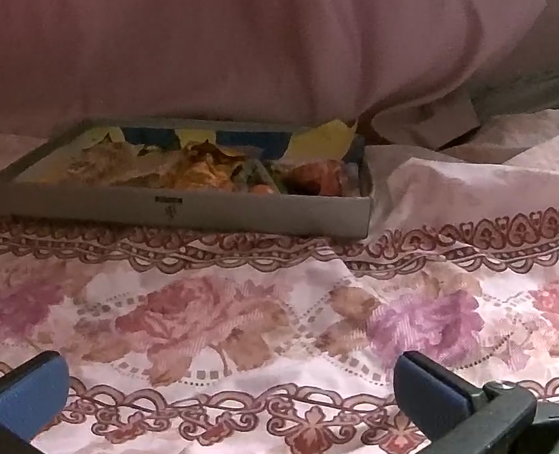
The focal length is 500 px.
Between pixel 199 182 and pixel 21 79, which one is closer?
pixel 199 182

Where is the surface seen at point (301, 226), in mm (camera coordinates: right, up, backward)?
(18, 0, -415)

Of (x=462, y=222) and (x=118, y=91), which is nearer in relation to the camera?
(x=462, y=222)

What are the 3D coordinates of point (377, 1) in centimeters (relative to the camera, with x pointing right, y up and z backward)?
(12.8, 28.2, -58.1)

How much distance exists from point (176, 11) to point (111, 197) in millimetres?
396

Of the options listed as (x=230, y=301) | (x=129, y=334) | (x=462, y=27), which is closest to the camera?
(x=129, y=334)

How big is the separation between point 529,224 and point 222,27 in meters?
0.49

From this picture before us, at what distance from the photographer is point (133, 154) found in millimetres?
544

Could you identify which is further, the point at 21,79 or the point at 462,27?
the point at 21,79

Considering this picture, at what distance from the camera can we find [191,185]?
0.43m

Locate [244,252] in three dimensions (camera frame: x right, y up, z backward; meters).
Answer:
(-0.028, -0.020, -0.403)

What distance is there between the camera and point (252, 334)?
1.052ft

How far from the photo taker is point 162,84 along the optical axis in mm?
703

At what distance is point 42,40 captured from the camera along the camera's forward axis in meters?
0.70

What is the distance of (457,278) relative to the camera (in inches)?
13.83

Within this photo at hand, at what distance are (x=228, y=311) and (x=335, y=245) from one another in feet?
0.37

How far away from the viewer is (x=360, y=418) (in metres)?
0.25

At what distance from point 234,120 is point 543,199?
1.398 feet

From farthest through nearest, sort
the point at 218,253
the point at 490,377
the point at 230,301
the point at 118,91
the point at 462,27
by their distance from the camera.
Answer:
the point at 118,91 → the point at 462,27 → the point at 218,253 → the point at 230,301 → the point at 490,377

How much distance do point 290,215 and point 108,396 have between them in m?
0.21

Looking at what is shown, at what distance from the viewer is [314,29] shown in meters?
0.60

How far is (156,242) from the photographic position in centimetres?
41.3

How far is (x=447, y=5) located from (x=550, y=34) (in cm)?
30.9
